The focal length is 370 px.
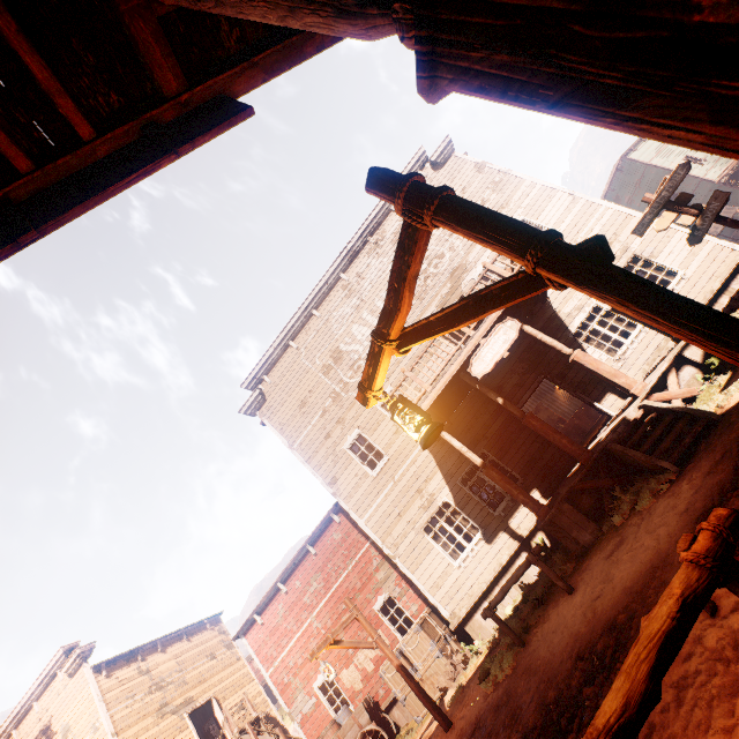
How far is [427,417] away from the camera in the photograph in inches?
102

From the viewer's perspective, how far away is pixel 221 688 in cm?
2005

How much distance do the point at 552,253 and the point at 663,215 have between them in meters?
9.09

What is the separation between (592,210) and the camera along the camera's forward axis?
1284cm

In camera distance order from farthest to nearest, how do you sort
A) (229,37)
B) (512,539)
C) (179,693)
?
(179,693)
(512,539)
(229,37)

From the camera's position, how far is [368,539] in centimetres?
1557

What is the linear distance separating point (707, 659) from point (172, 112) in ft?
18.2

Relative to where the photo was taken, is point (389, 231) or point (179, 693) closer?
point (389, 231)

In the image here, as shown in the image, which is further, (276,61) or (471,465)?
(471,465)

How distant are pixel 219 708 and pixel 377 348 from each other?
25417 millimetres

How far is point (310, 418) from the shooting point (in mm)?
14898

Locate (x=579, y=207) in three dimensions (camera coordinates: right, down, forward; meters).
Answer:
(7.41, -5.74, 13.06)

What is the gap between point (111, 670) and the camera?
17453 mm

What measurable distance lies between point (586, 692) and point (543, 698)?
128 cm

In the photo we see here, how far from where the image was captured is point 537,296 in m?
12.2

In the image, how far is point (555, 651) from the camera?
5723 mm

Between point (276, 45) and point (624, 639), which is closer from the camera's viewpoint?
point (276, 45)

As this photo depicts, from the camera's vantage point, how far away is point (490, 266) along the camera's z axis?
34.0 feet

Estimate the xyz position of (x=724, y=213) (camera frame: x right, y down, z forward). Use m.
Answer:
(19.47, -8.58, 20.27)

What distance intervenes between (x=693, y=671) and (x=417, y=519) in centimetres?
975

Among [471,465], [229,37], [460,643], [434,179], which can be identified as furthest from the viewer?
[434,179]

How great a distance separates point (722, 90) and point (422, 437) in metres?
2.13

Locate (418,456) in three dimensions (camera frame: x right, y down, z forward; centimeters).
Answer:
(170, 302, 1282)
